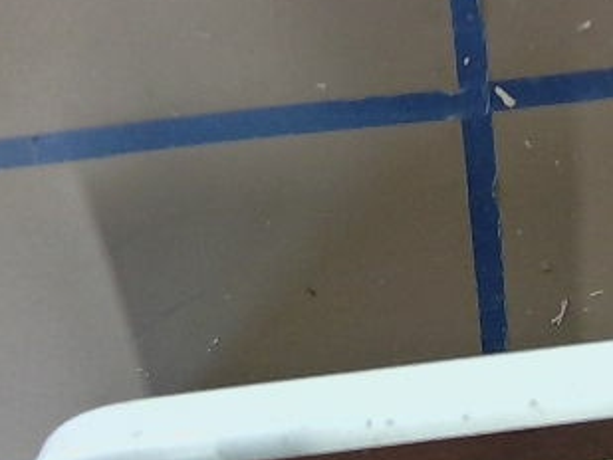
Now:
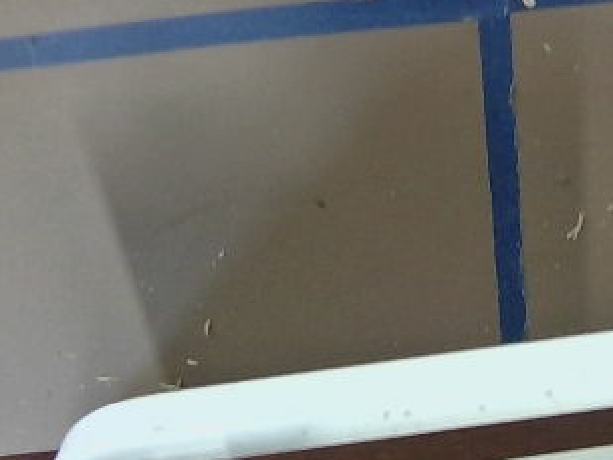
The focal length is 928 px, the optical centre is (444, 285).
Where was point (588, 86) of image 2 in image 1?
[568, 179]
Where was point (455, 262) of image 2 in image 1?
[442, 345]
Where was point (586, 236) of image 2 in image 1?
[569, 323]
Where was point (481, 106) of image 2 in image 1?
[465, 198]
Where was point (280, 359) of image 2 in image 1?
hidden
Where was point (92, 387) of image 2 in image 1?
hidden
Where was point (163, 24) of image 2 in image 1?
[160, 125]
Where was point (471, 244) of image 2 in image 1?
[457, 328]
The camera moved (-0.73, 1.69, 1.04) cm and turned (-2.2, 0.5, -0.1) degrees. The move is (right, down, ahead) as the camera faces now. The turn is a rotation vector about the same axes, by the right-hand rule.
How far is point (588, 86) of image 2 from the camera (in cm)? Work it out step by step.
Same point in image 1: (568, 179)
Lens distortion: small
Without the rotation = (568, 179) rotated by (2.2, -0.5, 0.1) degrees = (561, 143)
Parallax in y = 143 - 86 = 57 px
Pixels from centre = 143 - 285 = -142 px
Depth = (focal length * move down - pixels from centre * move ahead) / parallax = (928 * 1.69 - (-142) * 1.04) / 57 = (1568.32 - (-147.68)) / 57 = 1716 / 57 = 30.1 cm
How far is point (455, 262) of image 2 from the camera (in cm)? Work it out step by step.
Same point in image 1: (442, 345)
Lens distortion: small
Without the rotation = (442, 345) rotated by (2.2, -0.5, 0.1) degrees = (434, 309)
Parallax in y = 309 - 262 = 47 px
Pixels from centre = 309 - 285 = 24 px
Depth = (focal length * move down - pixels from centre * move ahead) / parallax = (928 * 1.69 - 24 * 1.04) / 47 = (1568.32 - 24.96) / 47 = 1543.36 / 47 = 32.8 cm
